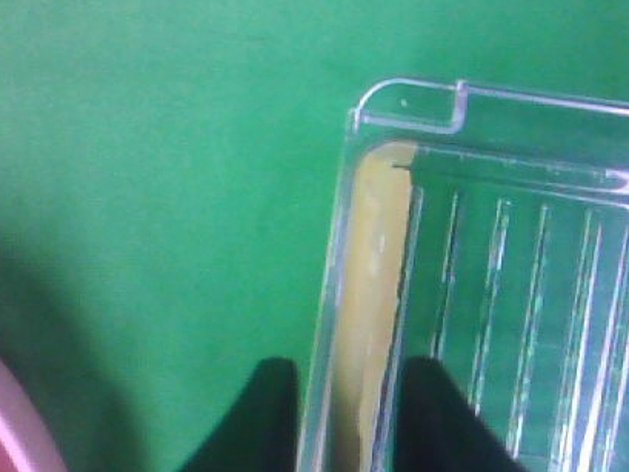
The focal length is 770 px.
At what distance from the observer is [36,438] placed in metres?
0.170

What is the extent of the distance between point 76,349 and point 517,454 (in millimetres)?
136

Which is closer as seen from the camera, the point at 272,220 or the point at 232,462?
the point at 232,462

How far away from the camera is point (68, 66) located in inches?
7.55

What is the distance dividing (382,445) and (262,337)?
0.131 feet

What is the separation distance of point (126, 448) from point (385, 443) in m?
0.065

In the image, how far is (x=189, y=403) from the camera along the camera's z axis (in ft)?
0.643

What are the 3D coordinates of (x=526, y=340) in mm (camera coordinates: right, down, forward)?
(53, 26, 190)

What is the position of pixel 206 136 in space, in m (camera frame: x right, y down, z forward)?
(-0.027, -0.025, 0.191)

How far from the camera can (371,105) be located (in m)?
0.186

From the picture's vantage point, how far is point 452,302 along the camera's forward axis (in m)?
0.190

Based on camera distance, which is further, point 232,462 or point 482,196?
point 482,196

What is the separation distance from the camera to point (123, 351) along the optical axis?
196mm

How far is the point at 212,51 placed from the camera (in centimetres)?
18.9

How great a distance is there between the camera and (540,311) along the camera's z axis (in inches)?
7.44

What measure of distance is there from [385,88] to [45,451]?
11.3 cm

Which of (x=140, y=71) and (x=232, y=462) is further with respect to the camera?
(x=140, y=71)

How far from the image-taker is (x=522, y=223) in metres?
0.188

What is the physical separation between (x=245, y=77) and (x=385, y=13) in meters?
0.038

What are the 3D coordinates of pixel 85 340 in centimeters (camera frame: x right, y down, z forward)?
(-5.7, 2.6, 19.7)

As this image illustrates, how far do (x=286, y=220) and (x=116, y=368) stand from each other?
57mm
